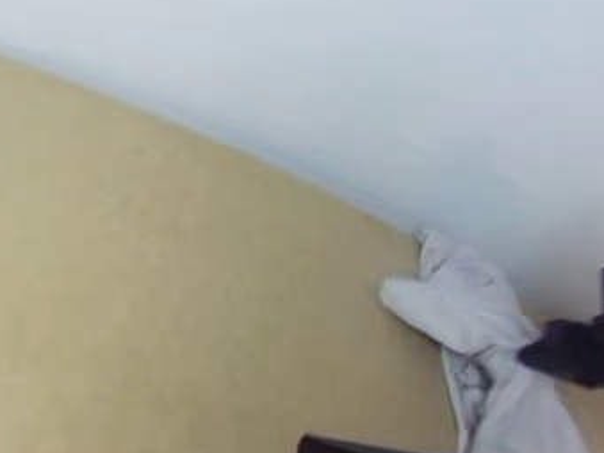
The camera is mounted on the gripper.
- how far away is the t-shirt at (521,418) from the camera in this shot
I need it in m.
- I'd say 0.587 metres.
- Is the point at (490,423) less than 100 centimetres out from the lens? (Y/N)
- Y.
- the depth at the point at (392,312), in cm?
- 63.7 centimetres, roughly.
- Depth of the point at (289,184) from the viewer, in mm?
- Somewhere near 680 millimetres.
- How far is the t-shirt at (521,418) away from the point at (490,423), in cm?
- 3.8 centimetres
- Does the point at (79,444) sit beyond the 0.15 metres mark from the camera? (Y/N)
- Y.
